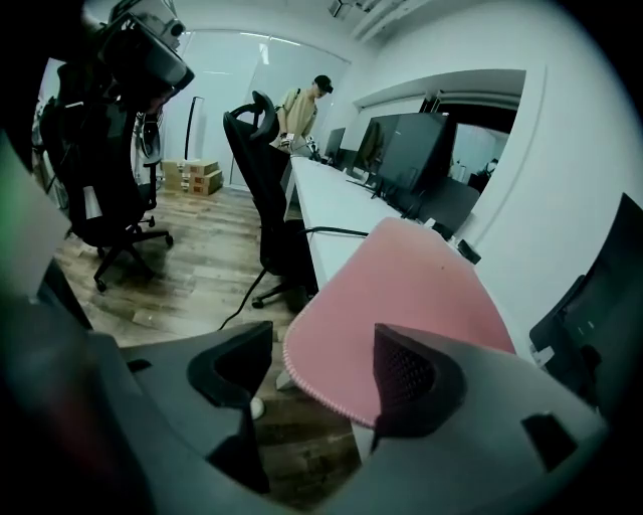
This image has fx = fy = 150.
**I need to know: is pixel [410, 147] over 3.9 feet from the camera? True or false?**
false

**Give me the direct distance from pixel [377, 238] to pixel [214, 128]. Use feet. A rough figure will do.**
9 feet

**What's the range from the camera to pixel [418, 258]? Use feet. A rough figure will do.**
1 foot

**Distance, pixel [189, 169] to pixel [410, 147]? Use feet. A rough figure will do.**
7 feet

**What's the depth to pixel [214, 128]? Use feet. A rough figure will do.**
5 feet

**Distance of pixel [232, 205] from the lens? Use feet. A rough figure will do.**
5 feet

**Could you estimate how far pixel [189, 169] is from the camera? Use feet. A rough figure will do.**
5 feet

